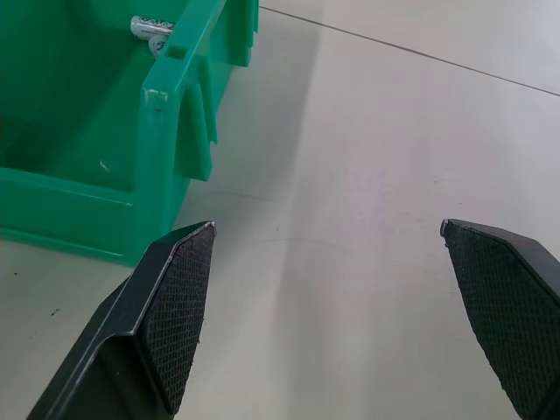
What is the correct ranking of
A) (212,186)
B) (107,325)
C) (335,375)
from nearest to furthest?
(107,325), (335,375), (212,186)

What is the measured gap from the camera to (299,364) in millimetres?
134

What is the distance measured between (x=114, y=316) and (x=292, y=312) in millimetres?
97

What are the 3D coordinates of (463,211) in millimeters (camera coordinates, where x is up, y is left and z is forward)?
(-1, -101, 186)

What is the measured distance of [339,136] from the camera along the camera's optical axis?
205mm

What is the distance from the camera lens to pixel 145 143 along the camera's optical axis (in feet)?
0.380

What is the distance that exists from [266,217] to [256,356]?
0.211 ft

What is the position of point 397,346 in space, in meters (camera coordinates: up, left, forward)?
(-0.055, -0.049, 0.138)

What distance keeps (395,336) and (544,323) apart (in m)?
0.086

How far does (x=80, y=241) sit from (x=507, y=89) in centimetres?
29.3

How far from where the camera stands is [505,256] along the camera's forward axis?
0.073m

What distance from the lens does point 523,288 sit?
0.066m

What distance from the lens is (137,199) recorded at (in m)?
0.123

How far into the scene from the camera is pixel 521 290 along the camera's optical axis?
0.067 meters

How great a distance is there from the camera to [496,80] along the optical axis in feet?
0.842

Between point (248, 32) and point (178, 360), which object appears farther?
point (248, 32)

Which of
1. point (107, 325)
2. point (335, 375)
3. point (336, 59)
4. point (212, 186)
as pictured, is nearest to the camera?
point (107, 325)

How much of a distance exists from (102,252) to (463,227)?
0.418ft

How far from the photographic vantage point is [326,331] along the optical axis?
0.142 meters

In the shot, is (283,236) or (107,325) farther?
(283,236)

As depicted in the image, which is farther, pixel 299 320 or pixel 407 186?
pixel 407 186

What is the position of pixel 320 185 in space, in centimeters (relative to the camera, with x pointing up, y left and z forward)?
(1.3, -2.4, 18.5)

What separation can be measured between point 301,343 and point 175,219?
0.257 ft
